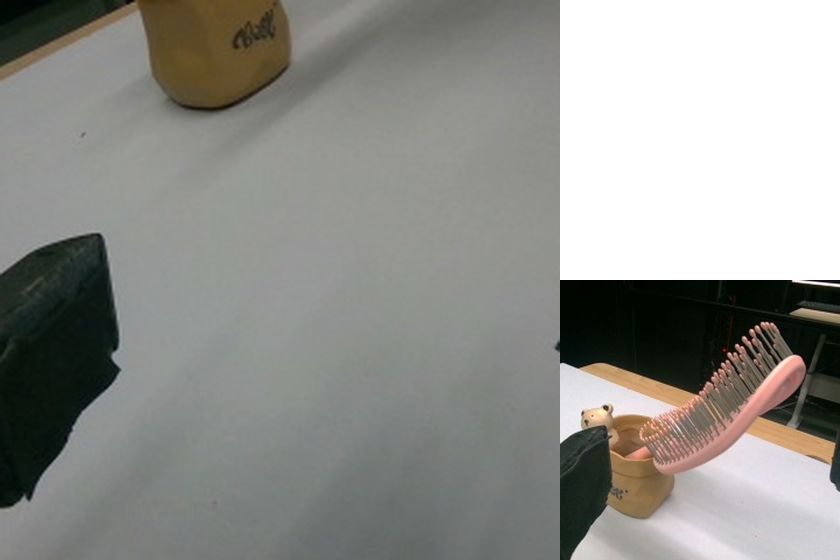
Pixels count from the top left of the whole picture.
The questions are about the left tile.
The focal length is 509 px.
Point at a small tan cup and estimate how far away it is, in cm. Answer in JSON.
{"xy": [215, 50], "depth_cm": 26.3}
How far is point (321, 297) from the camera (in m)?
0.179
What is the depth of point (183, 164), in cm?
25.6
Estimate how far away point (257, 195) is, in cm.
22.8
